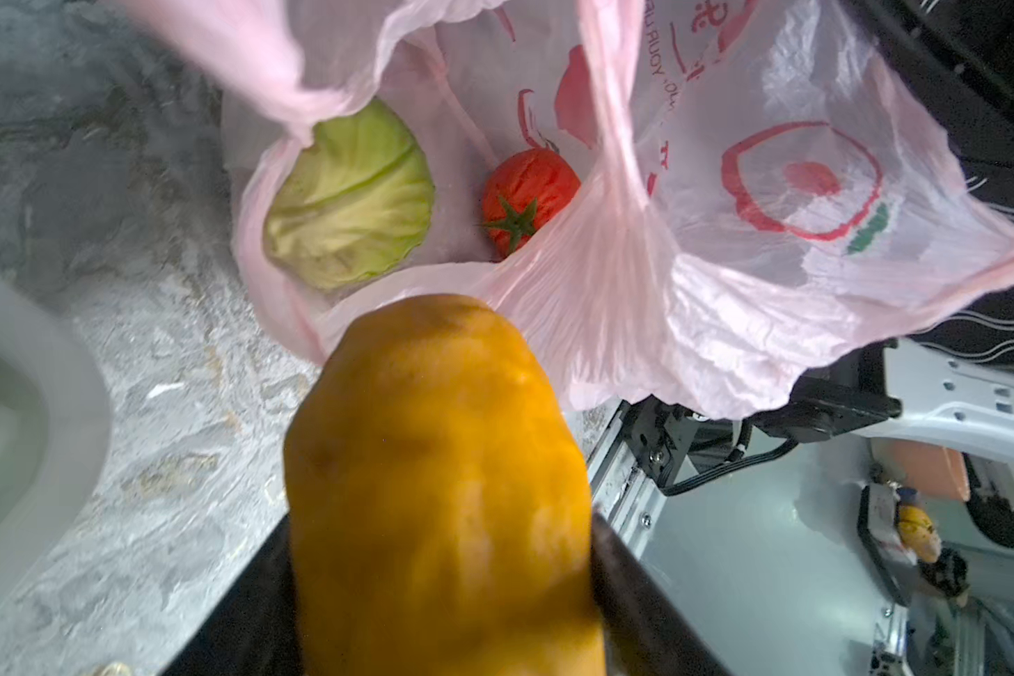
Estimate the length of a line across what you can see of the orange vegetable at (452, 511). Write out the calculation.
True size: about 5.1 cm
Endpoints: (291, 525), (591, 500)
Apparent size = sqrt((591 - 291)^2 + (525 - 500)^2) = 301 px
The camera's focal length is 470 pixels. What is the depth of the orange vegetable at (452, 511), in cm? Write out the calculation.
Depth = focal length * true size / apparent size = 470 * 5.1 / 301 = 8.0 cm
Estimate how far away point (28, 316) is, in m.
0.130
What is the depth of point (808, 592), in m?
0.518
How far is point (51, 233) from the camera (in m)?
0.218
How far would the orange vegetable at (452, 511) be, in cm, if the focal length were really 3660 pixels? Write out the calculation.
Depth = focal length * true size / apparent size = 3660 * 5.1 / 301 = 62.0 cm
